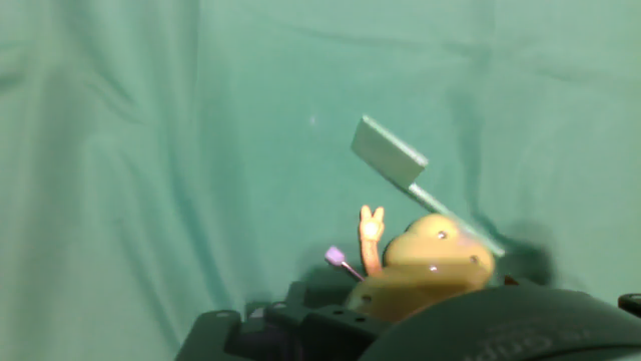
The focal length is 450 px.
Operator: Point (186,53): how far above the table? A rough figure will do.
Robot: 0in.
